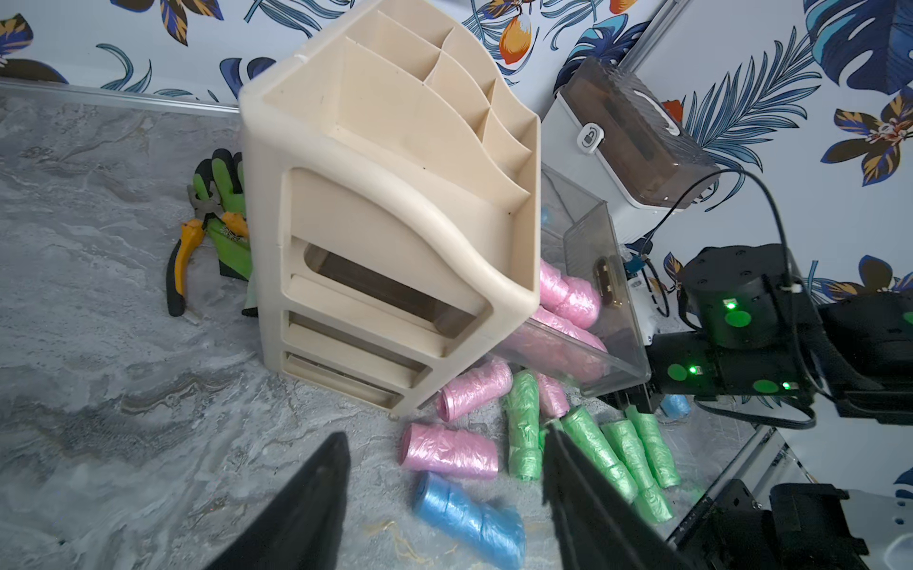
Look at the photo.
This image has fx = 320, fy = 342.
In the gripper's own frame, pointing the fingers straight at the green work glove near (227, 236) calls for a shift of 10.1 inches left and 1.8 inches down.
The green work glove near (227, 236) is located 15.2 inches from the end effector's fingertips.
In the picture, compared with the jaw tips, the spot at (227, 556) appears lower.
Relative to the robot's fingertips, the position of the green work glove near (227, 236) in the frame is higher.
